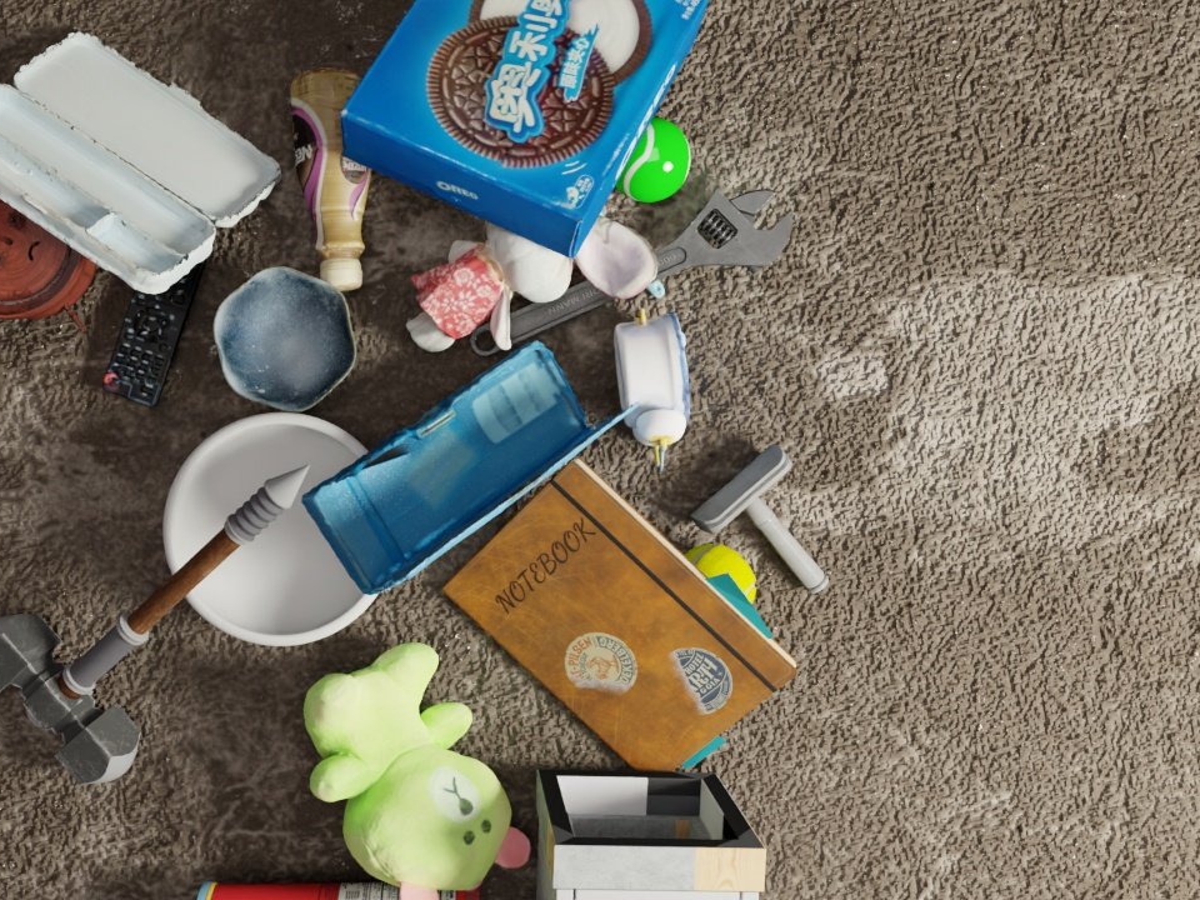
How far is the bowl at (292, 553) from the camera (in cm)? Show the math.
Edge pixels: (270, 412), (270, 647)
Actual size across the line of sight ≈ 18.3 cm
Size in pixels = 647 − 412 = 235 px
Focal length ≈ 1150 px
Distance from the camera = focal length × actual size / size in pixels = 1150 × 18.3 / 235 = 89.6 cm
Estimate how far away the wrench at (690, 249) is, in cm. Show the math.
Edge pixels: (471, 334), (792, 229)
Actual size across the line of sight ≈ 26.9 cm
Size in pixels = √((792 − 471)² + (334 − 229)²) = 338 px
Distance from the camera = focal length × actual size / size in pixels = 1150 × 26.9 / 338 = 91.5 cm
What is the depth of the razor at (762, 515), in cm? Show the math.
Edge pixels: (733, 478), (826, 587)
Actual size across the line of sight ≈ 11.6 cm
Size in pixels = √((826 − 733)² + (587 − 478)²) = 143 px
Distance from the camera = focal length × actual size / size in pixels = 1150 × 11.6 / 143 = 93.3 cm
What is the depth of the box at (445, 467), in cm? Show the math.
Edge pixels: (360, 590), (630, 409)
Actual size across the line of sight ≈ 23.7 cm
Size in pixels = √((630 − 360)² + (590 − 409)²) = 325 px
Distance from the camera = focal length × actual size / size in pixels = 1150 × 23.7 / 325 = 83.9 cm
